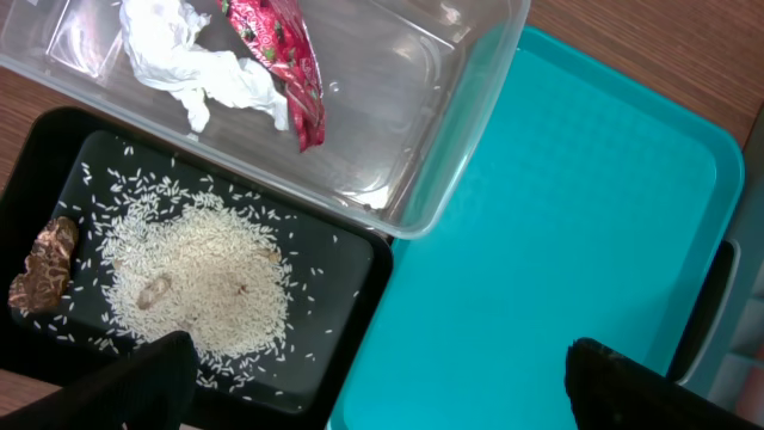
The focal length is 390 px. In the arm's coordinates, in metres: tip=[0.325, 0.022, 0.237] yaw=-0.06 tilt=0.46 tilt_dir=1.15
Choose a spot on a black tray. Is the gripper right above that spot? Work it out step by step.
Black tray: pixel (358, 299)
Going straight down, the gripper lands at: (334, 246)
Offset right in the image ≈ 0.022 m
Offset up in the image ≈ -0.046 m
Image right, in the arm's axes = (cos(yaw), sin(yaw)) = (cos(-0.06), sin(-0.06)) = (0.998, -0.060)
Image up, in the arm's axes = (-sin(yaw), cos(yaw)) = (0.060, 0.998)
Move = offset right × image right + offset up × image up = 0.022 × (0.998, -0.060) + (-0.046) × (0.060, 0.998) = (0.019, -0.047) m
Target = tip + move = (0.325, 0.022) + (0.019, -0.047) = (0.344, -0.025) m
Length of the move = √(0.019² + (-0.047)²) = 0.051 m
Lined up (within 0.02 m)? 0.051 ≥ 0.02, so no
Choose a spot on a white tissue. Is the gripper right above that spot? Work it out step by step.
White tissue: pixel (192, 60)
Going straight down, the gripper lands at: (334, 246)
Offset right in the image ≈ -0.102 m
Offset up in the image ≈ 0.136 m
Image right, in the arm's axes = (cos(yaw), sin(yaw)) = (cos(-0.06), sin(-0.06)) = (0.998, -0.060)
Image up, in the arm's axes = (-sin(yaw), cos(yaw)) = (0.060, 0.998)
Move = offset right × image right + offset up × image up = -0.102 × (0.998, -0.060) + 0.136 × (0.060, 0.998) = (-0.094, 0.142) m
Target = tip + move = (0.325, 0.022) + (-0.094, 0.142) = (0.231, 0.164) m
Length of the move = √((-0.094)² + 0.142²) = 0.170 m
Lined up (within 0.02 m)? 0.170 ≥ 0.02, so no
